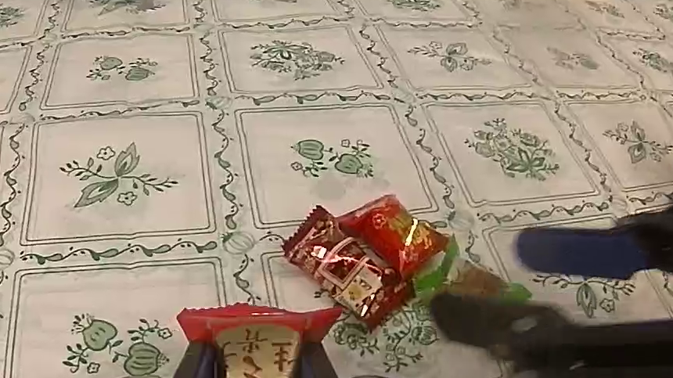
- the red snack packet located at (406,242) span: 3.5 cm
- camera range to the red snack packet located at (406,242): 22.0 cm
